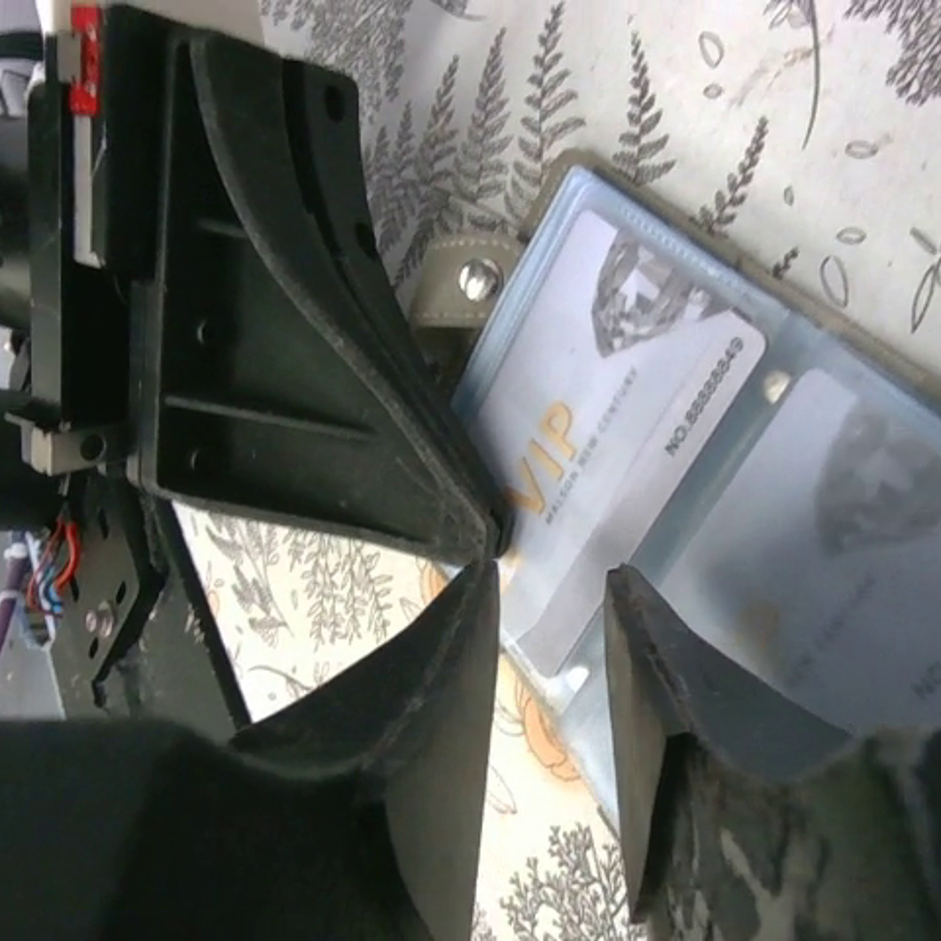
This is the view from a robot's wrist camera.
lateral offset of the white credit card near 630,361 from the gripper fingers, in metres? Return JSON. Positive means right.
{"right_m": 0.015}

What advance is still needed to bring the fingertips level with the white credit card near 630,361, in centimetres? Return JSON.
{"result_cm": 4.3}

